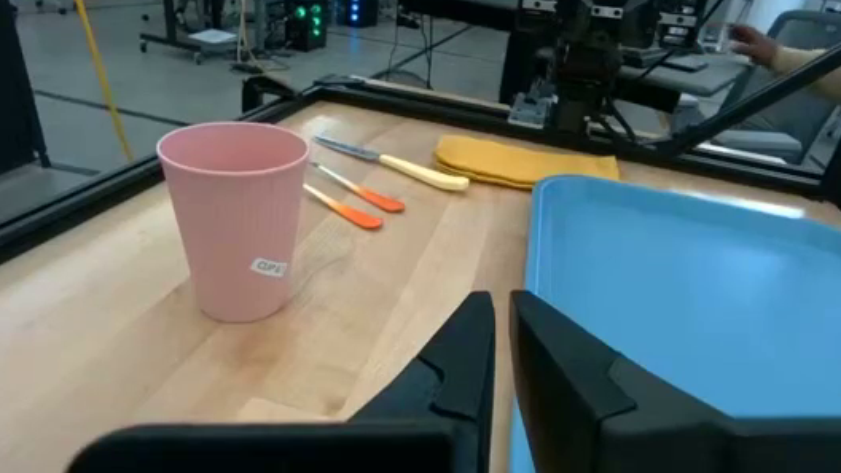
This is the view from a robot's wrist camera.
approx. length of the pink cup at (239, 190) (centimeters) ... 12.4
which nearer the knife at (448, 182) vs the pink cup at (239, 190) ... pink cup
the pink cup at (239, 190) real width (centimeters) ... 6.7
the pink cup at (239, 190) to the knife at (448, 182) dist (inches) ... 11.3
